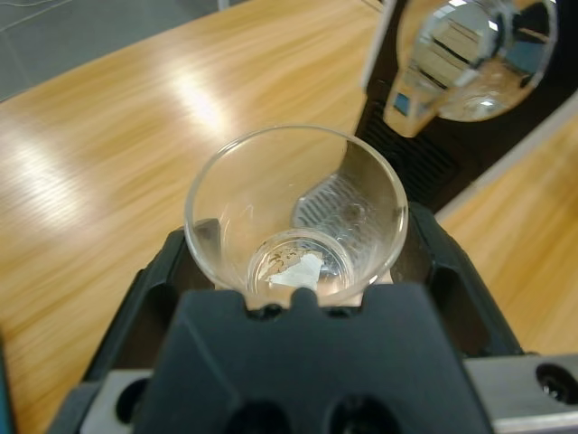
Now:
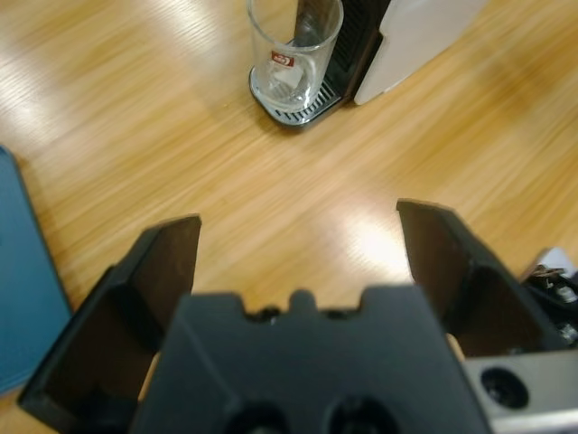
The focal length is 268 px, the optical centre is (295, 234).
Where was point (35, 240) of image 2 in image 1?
out of view
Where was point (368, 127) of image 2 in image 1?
hidden
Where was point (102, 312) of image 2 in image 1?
on the gripper
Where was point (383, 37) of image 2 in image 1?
[472, 187]
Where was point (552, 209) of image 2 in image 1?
out of view
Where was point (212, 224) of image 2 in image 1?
hidden
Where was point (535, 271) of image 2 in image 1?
out of view
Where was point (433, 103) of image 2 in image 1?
[504, 226]
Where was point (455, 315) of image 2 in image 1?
on the gripper
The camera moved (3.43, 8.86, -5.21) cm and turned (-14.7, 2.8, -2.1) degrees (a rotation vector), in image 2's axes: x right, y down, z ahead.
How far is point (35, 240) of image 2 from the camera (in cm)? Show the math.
Match in image 1: out of view, so can't triangulate
Estimated depth: about 24.8 cm
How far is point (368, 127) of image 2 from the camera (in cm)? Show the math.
Match in image 1: hidden, so can't triangulate
Estimated depth: about 31.1 cm
